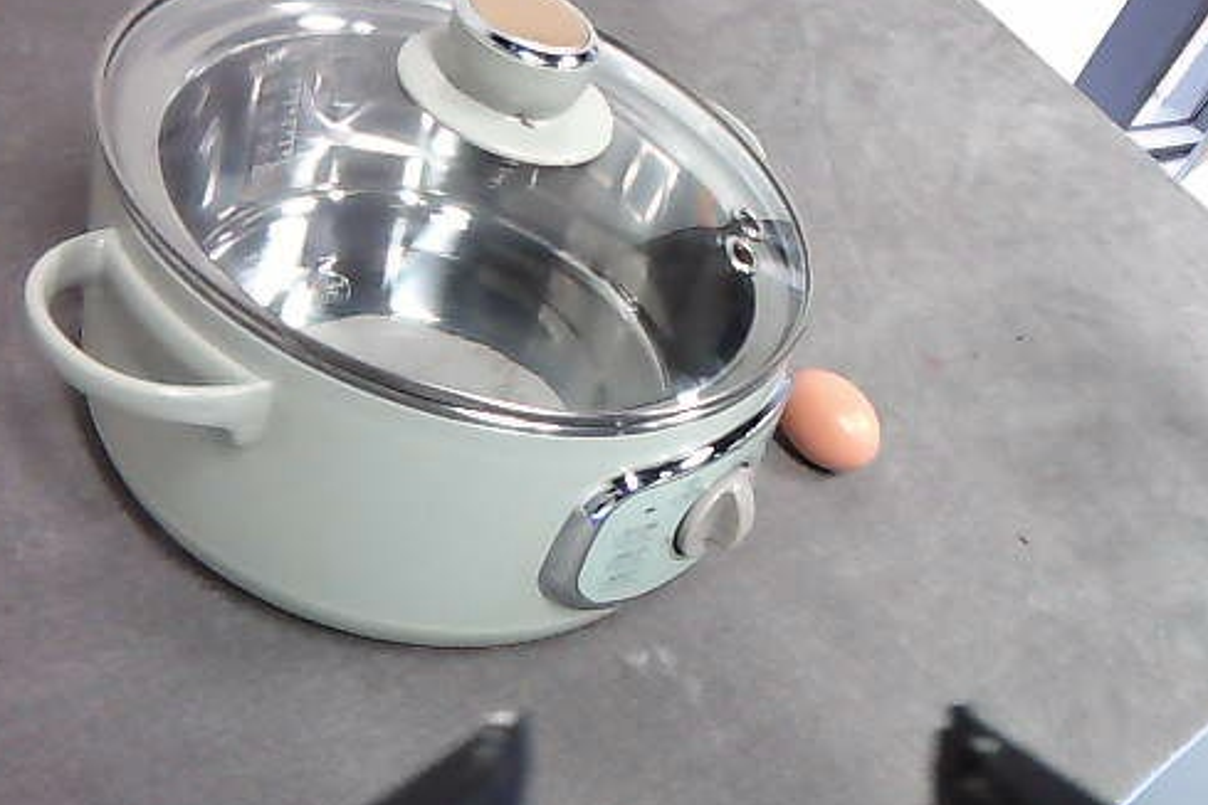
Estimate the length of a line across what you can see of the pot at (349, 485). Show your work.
Physical size ≈ 22.2 cm
Edges: (92, 192), (776, 420)
Apparent size = sqrt((776 - 92)^2 + (420 - 192)^2) = 721 px
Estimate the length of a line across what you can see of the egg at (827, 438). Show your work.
Physical size ≈ 4.7 cm
Edges: (817, 470), (847, 381)
Apparent size = sqrt((847 - 817)^2 + (470 - 381)^2) = 94 px
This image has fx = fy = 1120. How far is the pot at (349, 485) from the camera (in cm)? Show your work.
Depth = focal length * physical size / apparent size = 1120 * 22.2 / 721 = 34.5 cm
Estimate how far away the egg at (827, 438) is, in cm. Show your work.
Depth = focal length * physical size / apparent size = 1120 * 4.7 / 94 = 56.0 cm
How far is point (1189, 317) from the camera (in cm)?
82.4
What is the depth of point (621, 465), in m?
0.347
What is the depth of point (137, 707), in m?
0.372
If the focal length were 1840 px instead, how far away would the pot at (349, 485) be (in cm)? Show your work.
Depth = focal length * physical size / apparent size = 1840 * 22.2 / 721 = 56.7 cm
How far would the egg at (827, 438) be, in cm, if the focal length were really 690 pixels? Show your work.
Depth = focal length * physical size / apparent size = 690 * 4.7 / 94 = 34.5 cm
